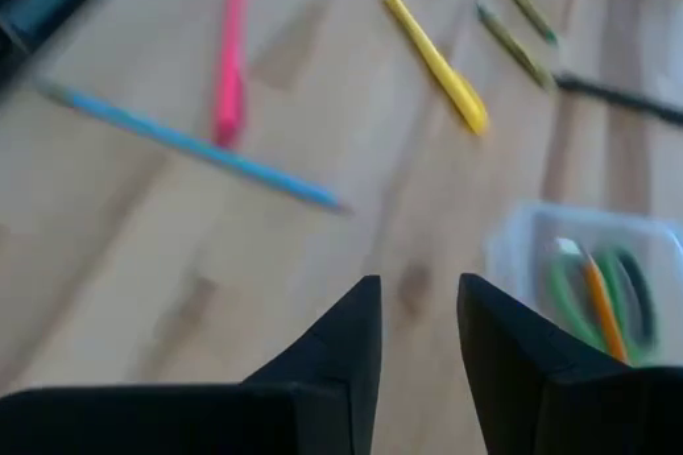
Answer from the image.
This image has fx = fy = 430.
(1) Would a right-to-left scan of this photo reach the pink highlighter @ (230, 111) before the yellow highlighter @ (462, 92)?
[1] no [2] yes
Solution: [1]
(2) With zero at the image's left edge, would a horizontal ruler reading at the pink highlighter @ (230, 111) exceed one at the yellow highlighter @ (462, 92)?
[1] no [2] yes
Solution: [1]
